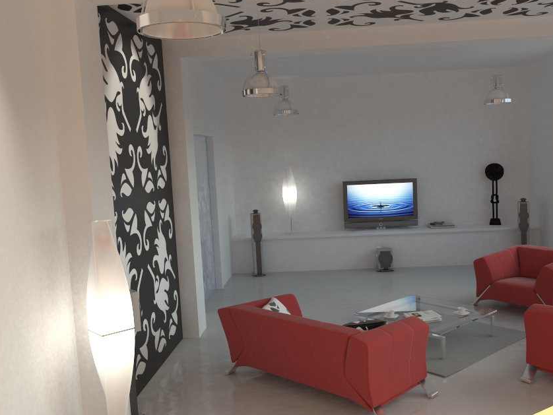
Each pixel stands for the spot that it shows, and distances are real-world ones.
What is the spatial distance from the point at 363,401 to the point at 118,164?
2.89 meters

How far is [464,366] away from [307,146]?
242 inches

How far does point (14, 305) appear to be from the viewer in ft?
11.3

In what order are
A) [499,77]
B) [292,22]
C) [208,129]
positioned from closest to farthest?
[292,22]
[499,77]
[208,129]

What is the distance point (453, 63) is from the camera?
9661mm

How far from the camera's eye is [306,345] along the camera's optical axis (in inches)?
192

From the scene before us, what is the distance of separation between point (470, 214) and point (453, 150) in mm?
1255

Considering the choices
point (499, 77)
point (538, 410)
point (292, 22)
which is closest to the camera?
point (538, 410)

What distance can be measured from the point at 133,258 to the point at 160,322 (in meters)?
1.03

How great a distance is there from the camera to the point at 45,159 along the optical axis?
3901mm

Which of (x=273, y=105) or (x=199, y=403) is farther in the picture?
(x=273, y=105)

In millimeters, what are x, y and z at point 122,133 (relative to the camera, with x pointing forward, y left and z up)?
(5342, 1387, 666)

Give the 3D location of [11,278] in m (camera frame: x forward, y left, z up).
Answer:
(3.43, 1.52, -0.41)

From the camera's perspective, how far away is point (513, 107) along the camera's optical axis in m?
10.6

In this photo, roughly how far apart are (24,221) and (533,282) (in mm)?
6013

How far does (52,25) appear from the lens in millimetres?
4005

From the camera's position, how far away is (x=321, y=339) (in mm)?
4722

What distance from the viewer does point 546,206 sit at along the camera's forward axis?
9.79 meters

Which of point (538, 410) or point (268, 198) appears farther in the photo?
point (268, 198)

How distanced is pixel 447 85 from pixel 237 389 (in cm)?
741

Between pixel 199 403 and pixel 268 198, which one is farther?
pixel 268 198

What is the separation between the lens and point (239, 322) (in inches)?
214

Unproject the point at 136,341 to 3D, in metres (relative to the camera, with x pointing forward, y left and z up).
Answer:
(5.45, 1.29, -1.24)
